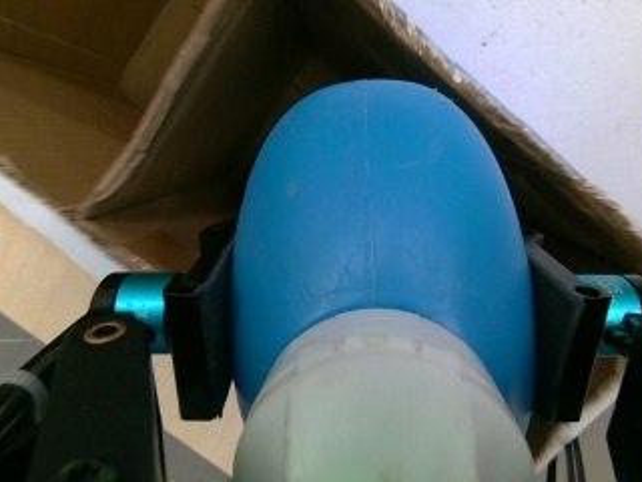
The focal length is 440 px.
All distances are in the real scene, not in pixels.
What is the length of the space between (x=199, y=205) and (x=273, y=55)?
0.253ft

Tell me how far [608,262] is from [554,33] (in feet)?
0.60

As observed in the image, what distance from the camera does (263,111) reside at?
0.837 feet

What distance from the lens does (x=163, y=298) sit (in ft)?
0.26

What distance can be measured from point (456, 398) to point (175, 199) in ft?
0.55

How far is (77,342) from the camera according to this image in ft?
0.22

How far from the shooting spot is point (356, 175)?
0.08m

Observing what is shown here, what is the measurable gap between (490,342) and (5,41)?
0.23 m

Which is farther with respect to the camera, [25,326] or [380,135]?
[25,326]

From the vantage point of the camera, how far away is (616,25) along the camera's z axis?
24.8 centimetres

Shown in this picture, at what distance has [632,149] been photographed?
260 millimetres

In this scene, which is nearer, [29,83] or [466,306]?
[466,306]

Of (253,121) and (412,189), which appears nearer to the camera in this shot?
(412,189)

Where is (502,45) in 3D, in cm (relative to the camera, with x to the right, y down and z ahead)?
(10.8, -11.6, 25.6)

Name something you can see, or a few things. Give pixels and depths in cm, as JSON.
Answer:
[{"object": "bottle", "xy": [374, 229], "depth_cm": 7.7}, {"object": "box", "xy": [105, 111], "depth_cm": 21.8}]

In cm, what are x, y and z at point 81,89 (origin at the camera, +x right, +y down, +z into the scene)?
(-12.2, -7.7, 22.2)

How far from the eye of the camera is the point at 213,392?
0.08 metres

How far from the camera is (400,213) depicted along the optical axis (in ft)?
0.26
